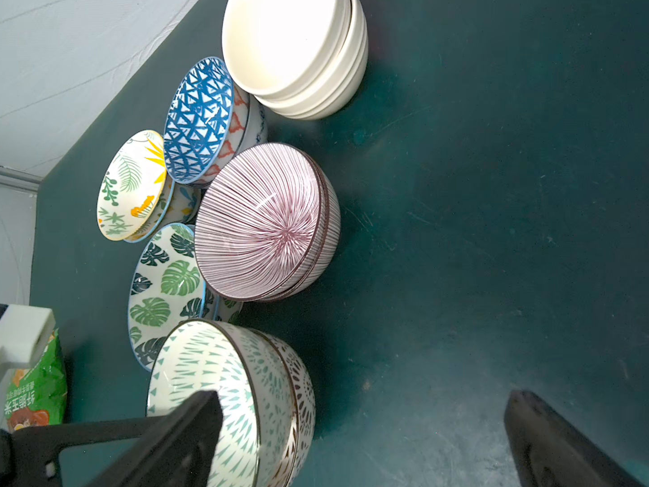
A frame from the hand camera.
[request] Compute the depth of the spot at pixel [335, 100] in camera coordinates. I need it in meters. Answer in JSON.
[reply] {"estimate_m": 0.25}
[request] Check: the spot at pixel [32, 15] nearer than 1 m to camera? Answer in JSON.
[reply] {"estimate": true}
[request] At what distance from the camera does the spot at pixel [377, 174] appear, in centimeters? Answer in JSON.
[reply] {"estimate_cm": 26}
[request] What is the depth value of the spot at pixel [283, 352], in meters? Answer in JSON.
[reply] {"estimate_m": 0.22}
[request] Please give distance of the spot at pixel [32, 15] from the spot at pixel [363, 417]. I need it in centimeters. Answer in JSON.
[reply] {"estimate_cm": 72}
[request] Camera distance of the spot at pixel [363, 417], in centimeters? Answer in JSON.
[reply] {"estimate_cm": 23}
